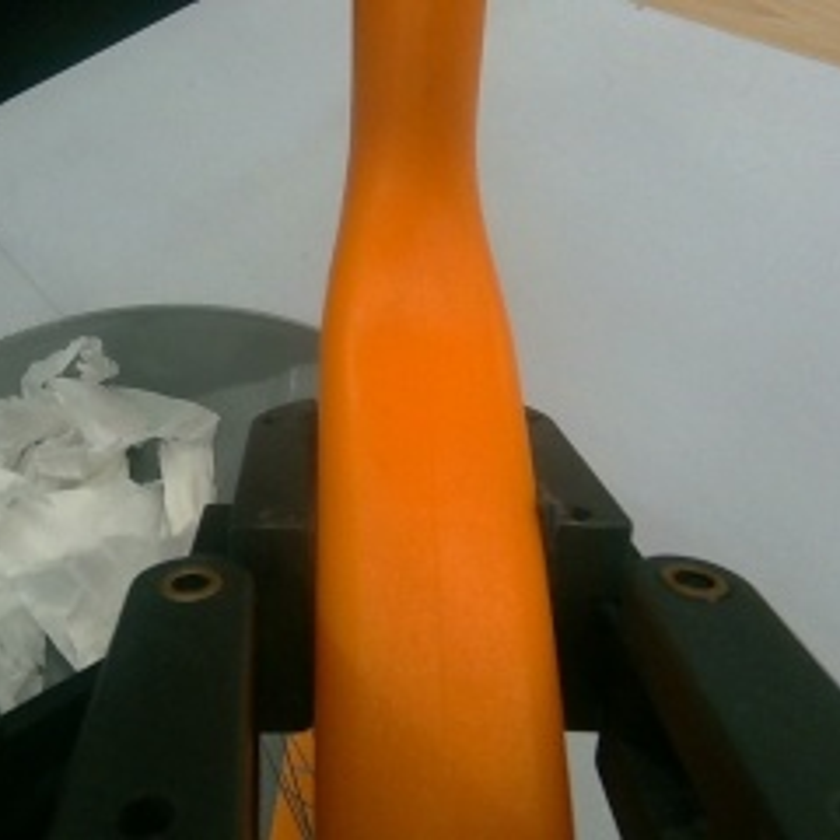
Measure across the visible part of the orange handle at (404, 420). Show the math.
Physical span ≈ 2.2 cm
Opposite edges: (323, 420), (523, 420)
Span in pixels = 523 − 323 = 200 px
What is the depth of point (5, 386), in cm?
20.7
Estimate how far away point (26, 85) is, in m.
0.405
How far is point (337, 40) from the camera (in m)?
0.369
